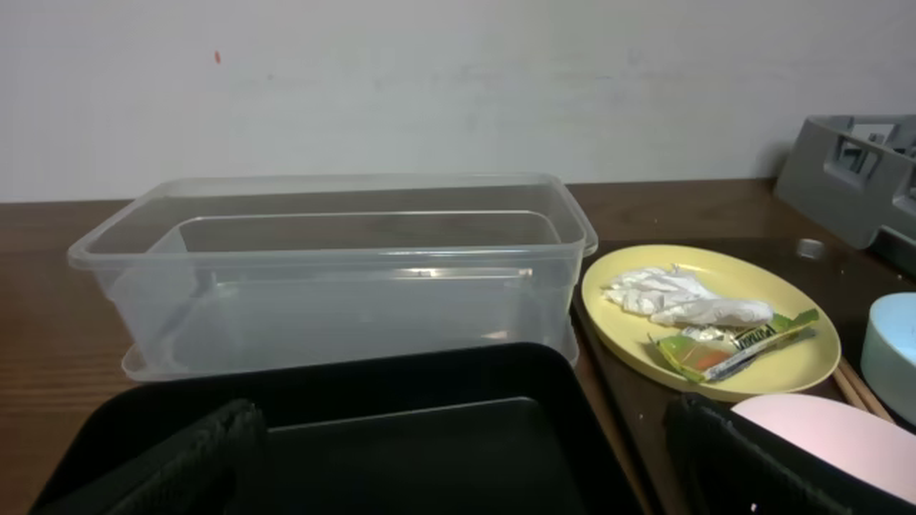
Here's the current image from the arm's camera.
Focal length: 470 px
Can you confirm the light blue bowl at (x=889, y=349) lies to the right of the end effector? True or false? true
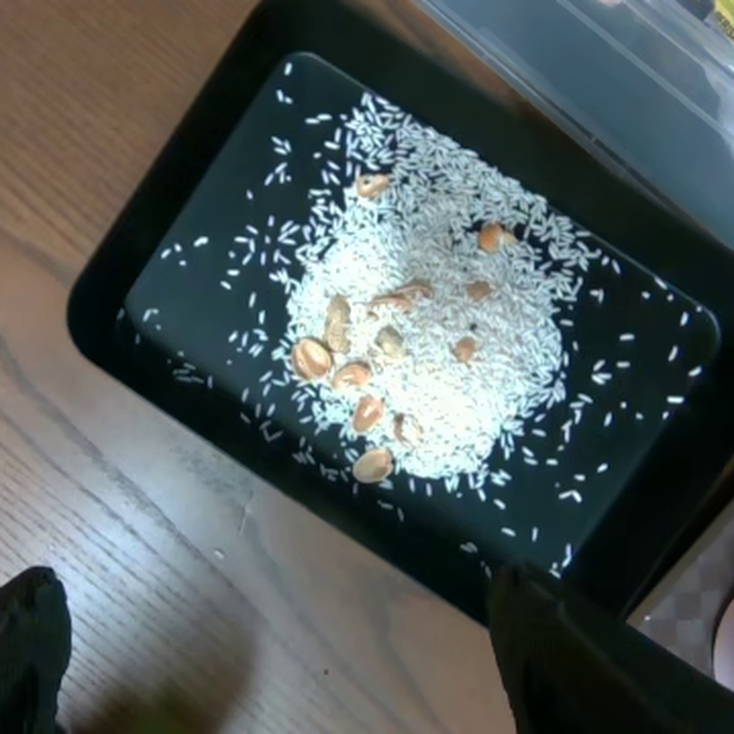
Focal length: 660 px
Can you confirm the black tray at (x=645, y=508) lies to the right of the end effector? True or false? true
